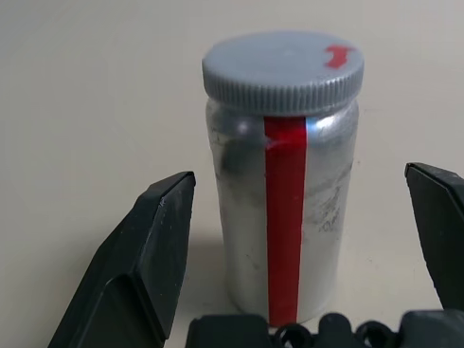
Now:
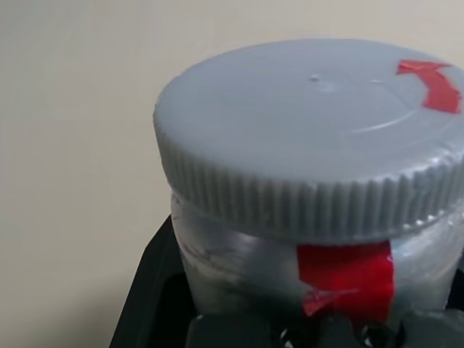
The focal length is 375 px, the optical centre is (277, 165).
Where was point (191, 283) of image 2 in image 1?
on the gripper
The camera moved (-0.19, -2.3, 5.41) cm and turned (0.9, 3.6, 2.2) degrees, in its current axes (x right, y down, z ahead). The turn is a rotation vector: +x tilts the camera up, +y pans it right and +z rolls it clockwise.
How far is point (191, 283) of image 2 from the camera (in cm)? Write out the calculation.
In image 1: it moves with the camera, so can't triangulate
Depth by eye ~ 7.6 cm
